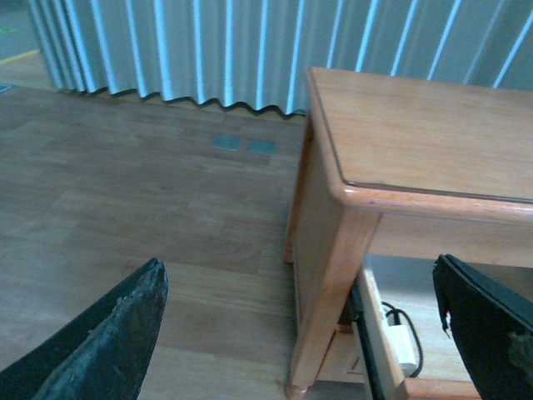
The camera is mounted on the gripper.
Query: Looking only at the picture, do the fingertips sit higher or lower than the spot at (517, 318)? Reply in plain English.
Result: In the picture, the fingertips appear higher than the spot at (517, 318).
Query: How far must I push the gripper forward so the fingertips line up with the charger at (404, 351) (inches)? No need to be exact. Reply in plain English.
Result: Roughly 6 inches ahead of the tips.
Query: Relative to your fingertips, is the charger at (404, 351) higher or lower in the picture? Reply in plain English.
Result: In the picture, the charger at (404, 351) appears lower than the fingertips.
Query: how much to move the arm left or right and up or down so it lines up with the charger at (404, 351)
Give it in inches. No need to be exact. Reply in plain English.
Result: 5 inches to the right and 10 inches down.
